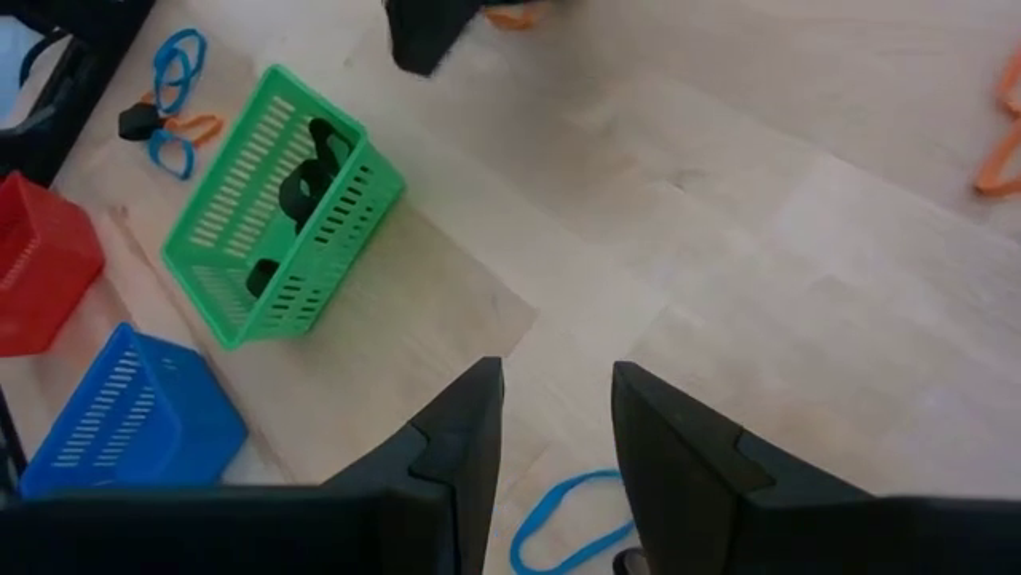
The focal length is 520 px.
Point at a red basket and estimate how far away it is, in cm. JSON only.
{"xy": [51, 254], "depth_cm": 43.9}
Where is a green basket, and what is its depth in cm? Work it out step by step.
Position in the image: (232, 230)
Edge pixels: (206, 175), (347, 269)
Apparent size = sqrt((347 - 206)^2 + (269 - 175)^2) = 169 px
Real size: about 11.6 cm
Distance = focal length * real size / apparent size = 520 * 11.6 / 169 = 35.7 cm
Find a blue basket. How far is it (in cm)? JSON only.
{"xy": [147, 432], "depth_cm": 39.9}
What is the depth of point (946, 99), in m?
0.214
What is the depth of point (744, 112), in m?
0.249
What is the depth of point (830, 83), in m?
0.235
